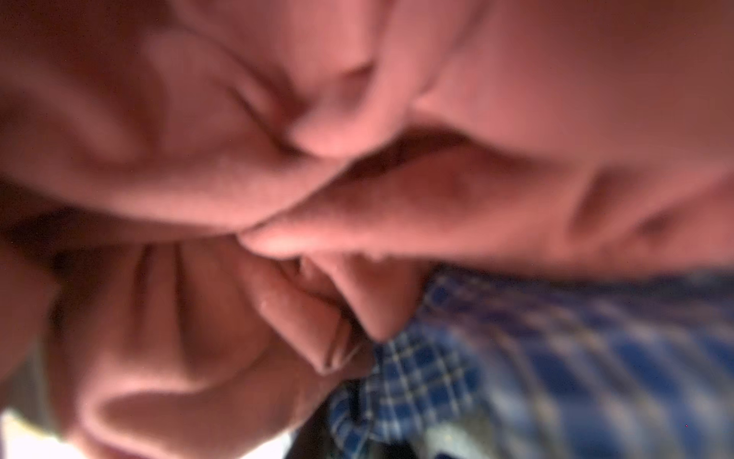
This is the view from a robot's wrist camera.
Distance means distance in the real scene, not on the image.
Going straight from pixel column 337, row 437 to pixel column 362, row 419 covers 0.3 in.
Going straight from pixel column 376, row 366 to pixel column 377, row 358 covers 0.1 in.
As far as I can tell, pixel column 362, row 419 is 2.6 in from the camera.
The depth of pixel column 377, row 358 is 2.6 in.
